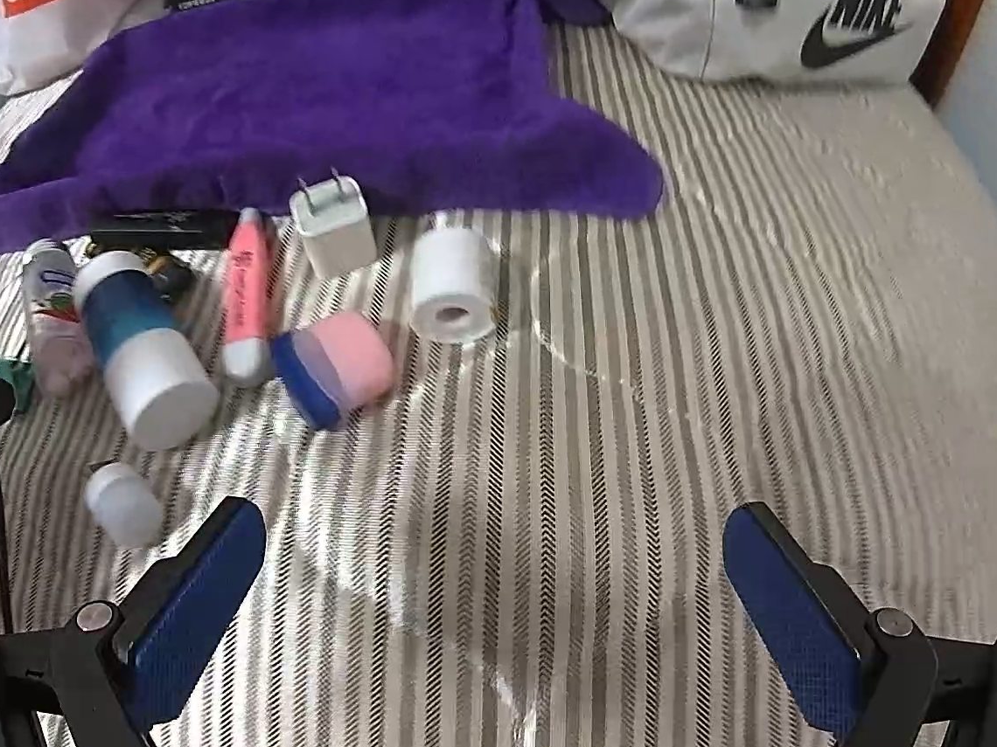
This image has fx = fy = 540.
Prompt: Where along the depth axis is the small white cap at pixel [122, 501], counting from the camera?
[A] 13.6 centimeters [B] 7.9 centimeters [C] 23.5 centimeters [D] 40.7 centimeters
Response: [A]

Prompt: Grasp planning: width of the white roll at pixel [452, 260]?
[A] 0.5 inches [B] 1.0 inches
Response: [B]

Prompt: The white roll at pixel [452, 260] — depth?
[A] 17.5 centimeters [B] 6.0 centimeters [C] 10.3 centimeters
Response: [A]

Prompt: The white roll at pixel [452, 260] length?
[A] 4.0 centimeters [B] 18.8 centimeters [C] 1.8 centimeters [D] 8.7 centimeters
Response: [A]

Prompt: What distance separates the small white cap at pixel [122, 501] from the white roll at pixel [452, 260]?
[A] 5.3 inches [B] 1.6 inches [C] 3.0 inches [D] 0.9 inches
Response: [A]

